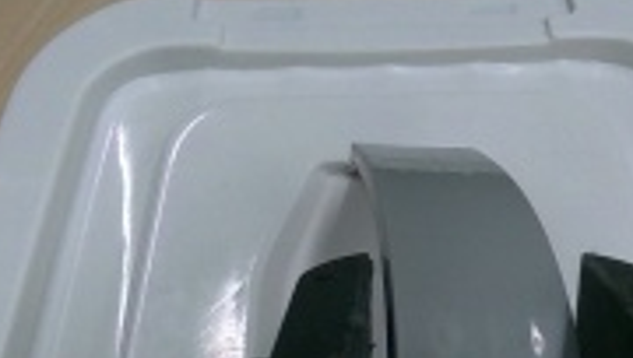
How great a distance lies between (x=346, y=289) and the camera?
3.50 inches

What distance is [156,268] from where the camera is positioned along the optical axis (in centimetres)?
14.7

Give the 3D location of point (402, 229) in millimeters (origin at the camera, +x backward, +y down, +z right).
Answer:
(-93, 6, 11)

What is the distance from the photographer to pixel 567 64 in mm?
178

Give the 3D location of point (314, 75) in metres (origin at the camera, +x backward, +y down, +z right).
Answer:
(-0.181, -0.023, 0.000)

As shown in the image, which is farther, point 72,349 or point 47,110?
point 47,110

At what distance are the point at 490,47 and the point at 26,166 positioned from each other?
103mm

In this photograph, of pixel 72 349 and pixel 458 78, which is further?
pixel 458 78

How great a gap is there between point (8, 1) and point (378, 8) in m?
0.291

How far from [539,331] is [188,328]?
0.073 m

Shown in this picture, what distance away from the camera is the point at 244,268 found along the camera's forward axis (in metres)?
0.144

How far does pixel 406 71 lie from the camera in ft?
0.588

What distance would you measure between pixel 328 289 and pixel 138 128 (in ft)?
0.322

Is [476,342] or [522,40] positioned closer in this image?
[476,342]

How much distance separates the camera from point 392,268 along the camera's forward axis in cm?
8.7

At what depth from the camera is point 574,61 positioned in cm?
17.8

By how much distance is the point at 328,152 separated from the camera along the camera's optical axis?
0.537ft

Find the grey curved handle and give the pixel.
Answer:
[472, 356]
